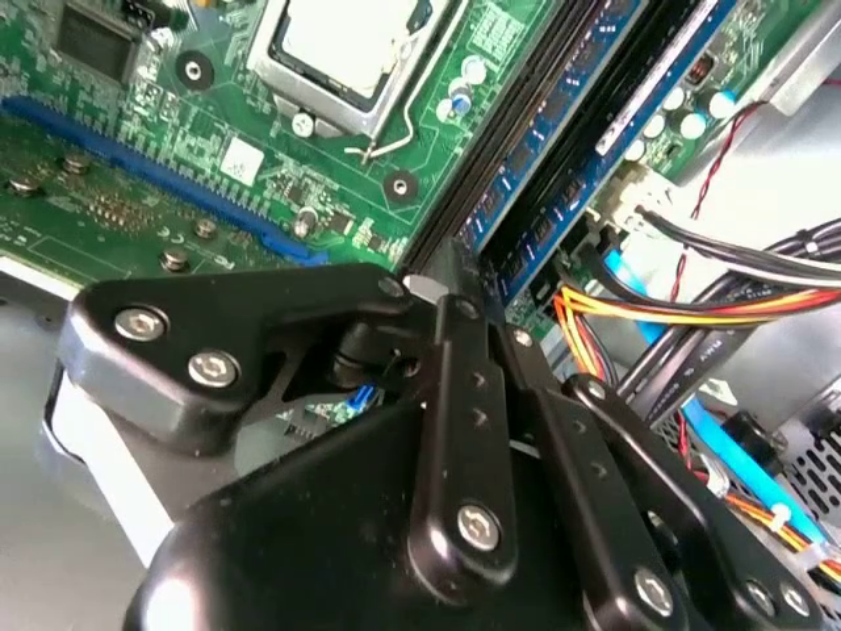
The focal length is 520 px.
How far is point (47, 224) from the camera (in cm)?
13.1
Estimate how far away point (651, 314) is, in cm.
15.4
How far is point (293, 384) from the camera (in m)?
0.108
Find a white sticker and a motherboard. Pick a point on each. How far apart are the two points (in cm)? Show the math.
White sticker: at (243, 158), depth ≈ 17.7 cm
Motherboard: at (308, 125), depth ≈ 16.8 cm
Offset across the image ≈ 2.5 cm
Depth offset = 17.7 − 16.8 = 0.9 cm
Total distance = √(offset across the image² + depth offset²) = √(2.5² + 0.9²) = 2.7 cm
